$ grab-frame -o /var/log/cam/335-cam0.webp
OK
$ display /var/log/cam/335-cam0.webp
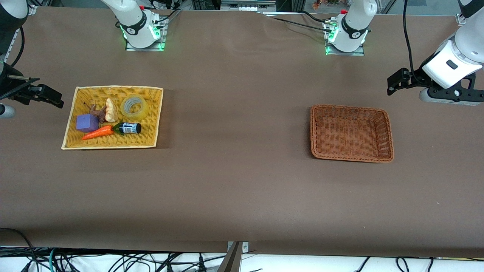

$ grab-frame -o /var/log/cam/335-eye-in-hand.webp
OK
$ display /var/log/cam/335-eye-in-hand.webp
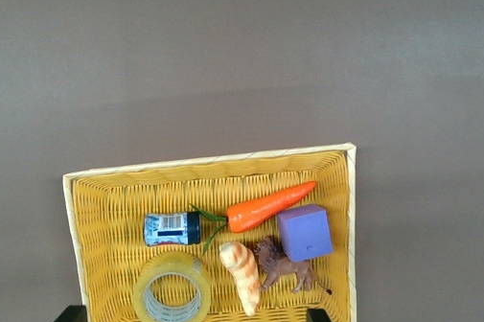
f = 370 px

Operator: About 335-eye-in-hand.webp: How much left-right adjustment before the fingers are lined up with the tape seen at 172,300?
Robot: 6.8 centimeters to the left
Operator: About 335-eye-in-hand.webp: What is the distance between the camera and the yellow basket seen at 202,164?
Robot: 47.2 centimeters
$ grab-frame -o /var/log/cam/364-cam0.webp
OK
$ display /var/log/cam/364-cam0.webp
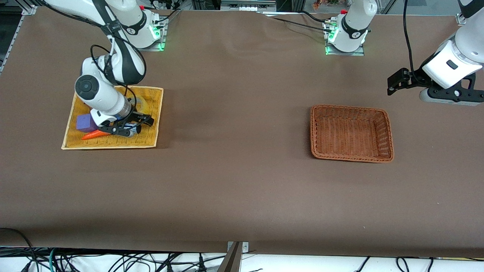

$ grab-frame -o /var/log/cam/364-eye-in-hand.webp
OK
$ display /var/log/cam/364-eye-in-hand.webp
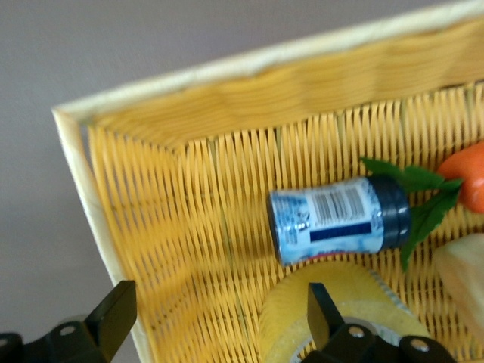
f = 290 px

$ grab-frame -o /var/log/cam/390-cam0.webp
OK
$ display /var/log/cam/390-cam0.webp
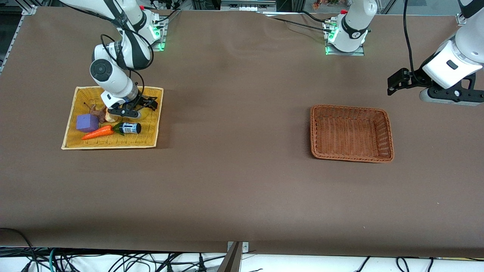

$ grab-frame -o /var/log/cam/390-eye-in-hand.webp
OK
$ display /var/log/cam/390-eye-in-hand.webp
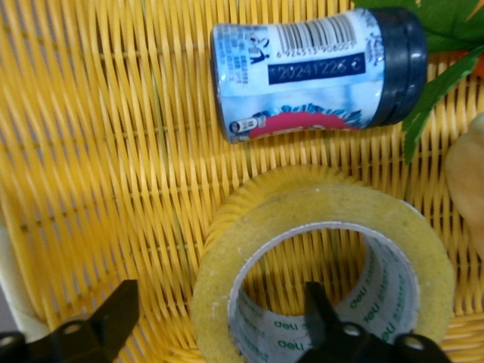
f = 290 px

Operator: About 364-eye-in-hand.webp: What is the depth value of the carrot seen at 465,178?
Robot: 17.3 centimeters
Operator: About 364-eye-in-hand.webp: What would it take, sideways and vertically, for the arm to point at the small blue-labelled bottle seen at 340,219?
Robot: 6.5 centimeters to the right / 3.9 centimeters up
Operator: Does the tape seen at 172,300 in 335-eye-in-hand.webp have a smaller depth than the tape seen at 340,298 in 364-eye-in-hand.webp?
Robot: no
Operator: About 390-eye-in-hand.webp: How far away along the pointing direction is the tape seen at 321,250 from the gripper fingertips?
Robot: 1.1 centimeters
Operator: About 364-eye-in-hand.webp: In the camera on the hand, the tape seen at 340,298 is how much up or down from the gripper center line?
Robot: 1.1 centimeters down
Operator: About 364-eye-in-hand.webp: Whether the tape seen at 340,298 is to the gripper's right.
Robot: yes
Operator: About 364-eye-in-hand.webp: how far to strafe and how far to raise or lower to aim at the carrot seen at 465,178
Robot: 14.3 centimeters to the right / 6.1 centimeters up
